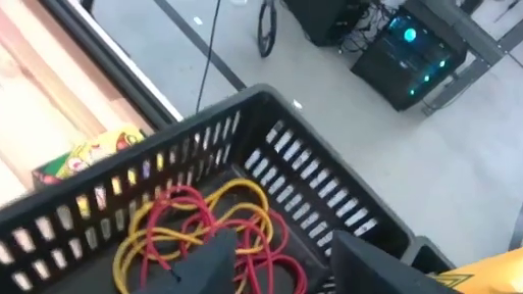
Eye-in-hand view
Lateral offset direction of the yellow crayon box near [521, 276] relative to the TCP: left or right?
right
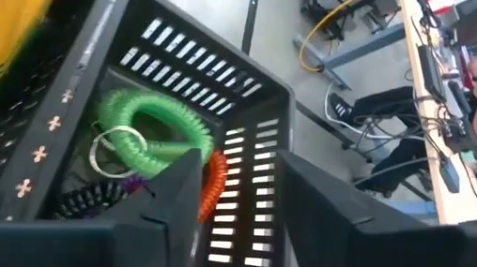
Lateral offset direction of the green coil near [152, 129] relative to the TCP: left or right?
left
